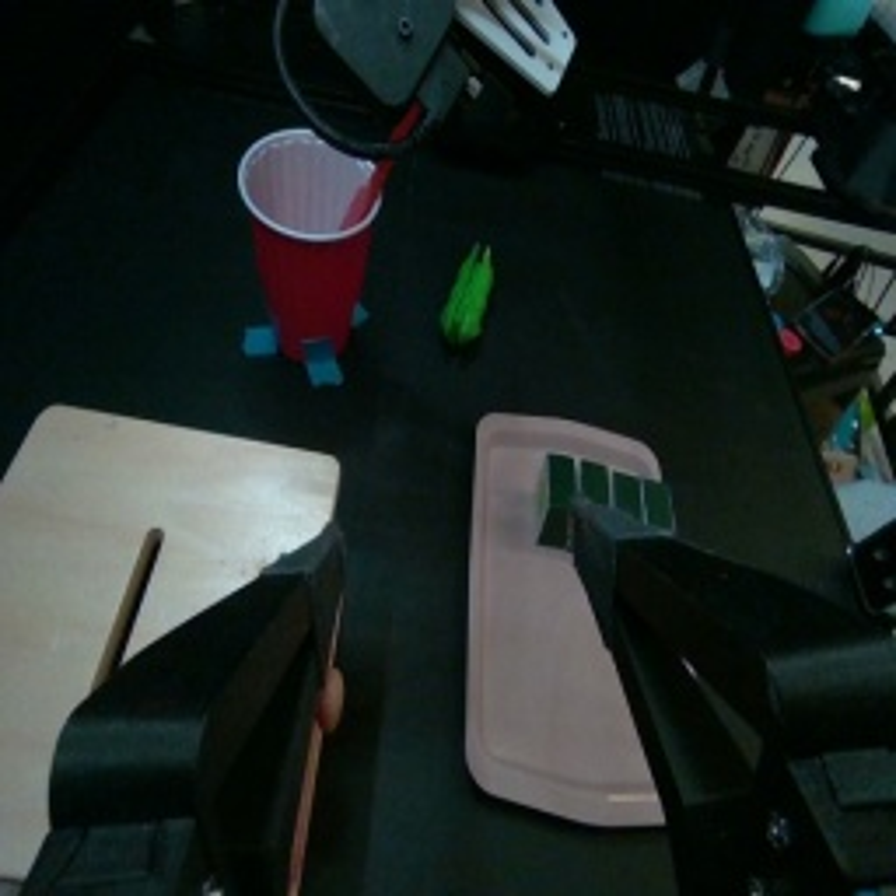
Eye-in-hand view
Down or up in the picture: which way must the pink tray at (x=547, y=719) go to end up at the red cup?
up
Getting the pink tray at (x=547, y=719) to the red cup means moving it which way on screen, right or left?
left
Does the red cup exceed the width that fits between gripper fingers opened to 30 mm? Write 1 for yes and 0 for no.
1
